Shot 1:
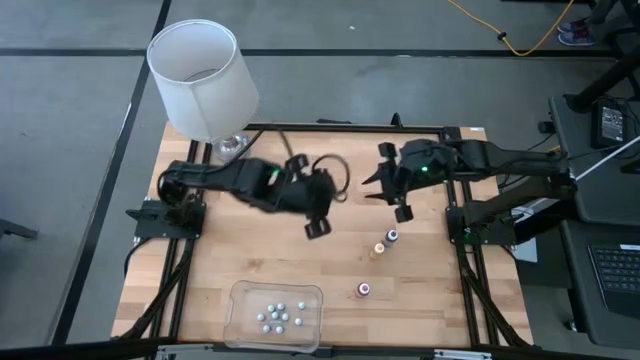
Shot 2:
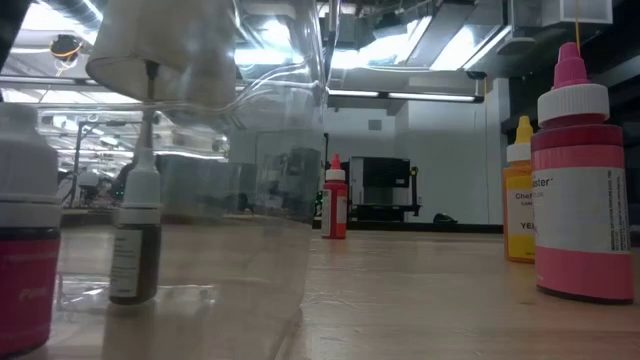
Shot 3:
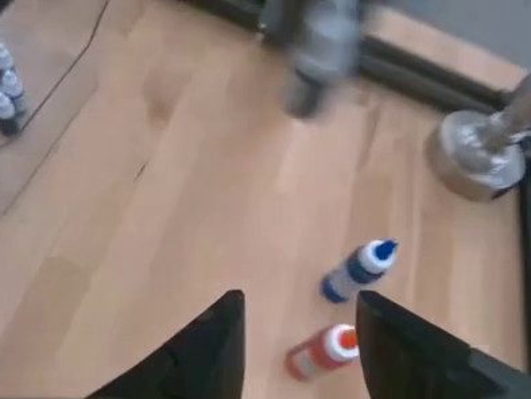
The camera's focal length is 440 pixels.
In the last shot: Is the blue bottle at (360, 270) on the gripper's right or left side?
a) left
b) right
b
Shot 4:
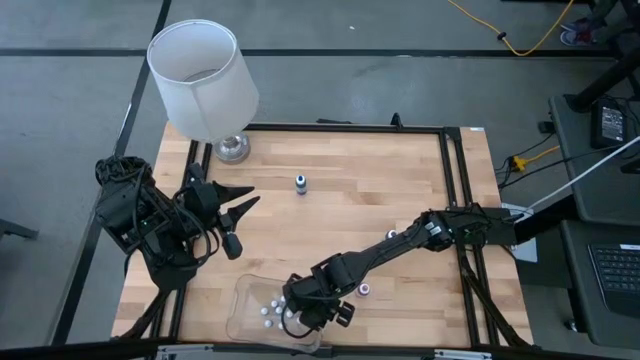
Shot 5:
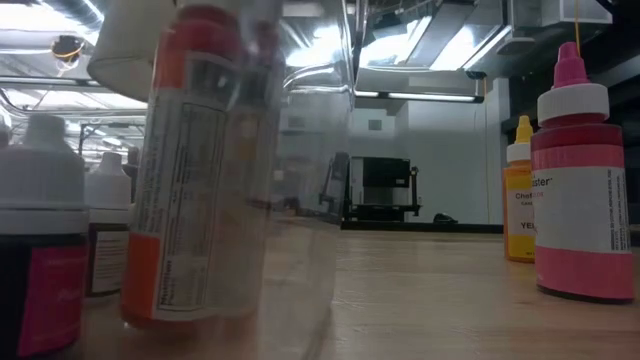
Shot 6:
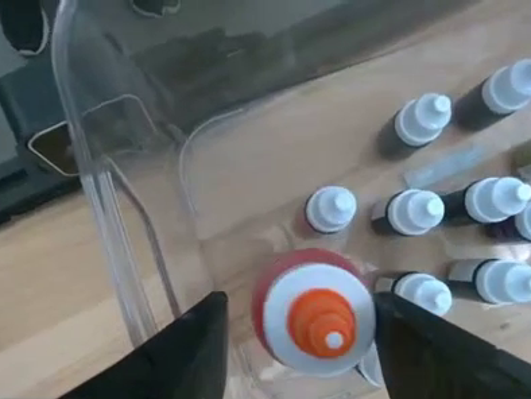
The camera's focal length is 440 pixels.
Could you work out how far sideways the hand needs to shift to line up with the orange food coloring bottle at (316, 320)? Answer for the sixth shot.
0.3 centimeters right
